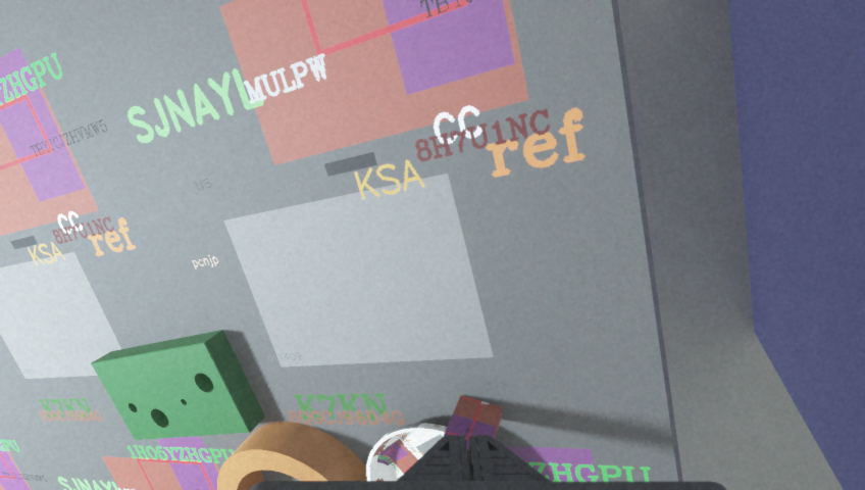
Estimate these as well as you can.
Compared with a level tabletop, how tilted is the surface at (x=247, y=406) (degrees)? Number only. 90
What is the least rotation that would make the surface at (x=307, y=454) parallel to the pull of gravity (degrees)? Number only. 0
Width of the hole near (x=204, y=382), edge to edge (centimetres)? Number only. 1.4
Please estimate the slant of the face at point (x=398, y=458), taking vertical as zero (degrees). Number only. 90
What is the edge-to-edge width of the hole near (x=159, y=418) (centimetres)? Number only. 1.5
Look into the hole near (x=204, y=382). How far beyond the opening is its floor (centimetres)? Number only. 0.8
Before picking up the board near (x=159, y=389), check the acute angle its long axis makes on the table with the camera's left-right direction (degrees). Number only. 20
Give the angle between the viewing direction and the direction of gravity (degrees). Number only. 28
